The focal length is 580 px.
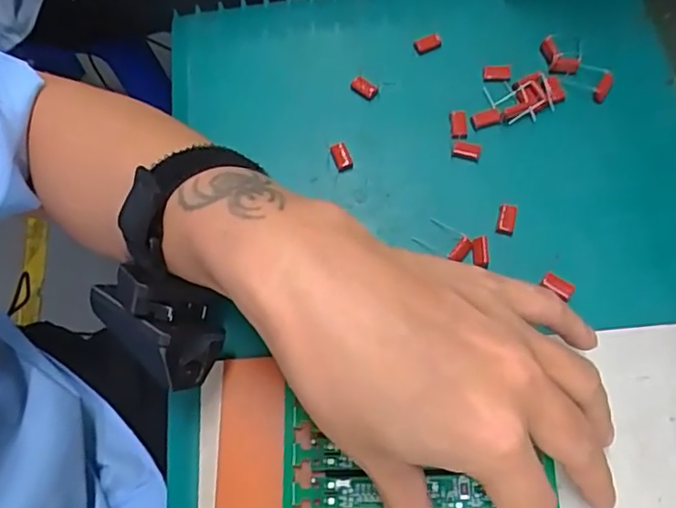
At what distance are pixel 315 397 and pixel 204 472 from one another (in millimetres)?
110

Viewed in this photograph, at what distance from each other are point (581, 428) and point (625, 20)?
266 mm

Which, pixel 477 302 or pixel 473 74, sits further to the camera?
pixel 473 74

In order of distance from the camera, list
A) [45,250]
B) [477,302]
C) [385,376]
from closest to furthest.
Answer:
[385,376]
[477,302]
[45,250]

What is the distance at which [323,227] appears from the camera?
21.0 cm

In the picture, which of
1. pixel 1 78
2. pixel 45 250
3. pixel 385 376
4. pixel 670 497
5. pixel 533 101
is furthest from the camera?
pixel 45 250

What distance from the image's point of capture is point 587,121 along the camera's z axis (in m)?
0.336

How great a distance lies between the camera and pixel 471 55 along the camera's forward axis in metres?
0.357

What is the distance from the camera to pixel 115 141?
286mm

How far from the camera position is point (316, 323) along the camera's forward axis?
19.2 cm

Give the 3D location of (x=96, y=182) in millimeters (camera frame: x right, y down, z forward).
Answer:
(-118, -35, 286)

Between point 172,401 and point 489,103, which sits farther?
point 489,103

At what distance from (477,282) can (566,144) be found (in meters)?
0.152

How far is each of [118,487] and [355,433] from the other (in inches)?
12.57

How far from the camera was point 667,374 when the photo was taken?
28.5 centimetres

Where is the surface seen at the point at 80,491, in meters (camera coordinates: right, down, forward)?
(-0.174, 0.160, 0.394)

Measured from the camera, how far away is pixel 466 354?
199 mm

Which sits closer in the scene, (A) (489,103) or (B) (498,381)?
(B) (498,381)

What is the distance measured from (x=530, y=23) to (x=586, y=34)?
3.4cm

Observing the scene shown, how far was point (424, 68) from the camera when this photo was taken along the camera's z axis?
1.185 ft

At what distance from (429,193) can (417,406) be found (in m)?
0.163

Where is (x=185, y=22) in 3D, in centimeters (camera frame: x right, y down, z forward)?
(-10.0, -15.2, 38.3)

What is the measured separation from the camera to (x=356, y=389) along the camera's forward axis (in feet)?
0.636
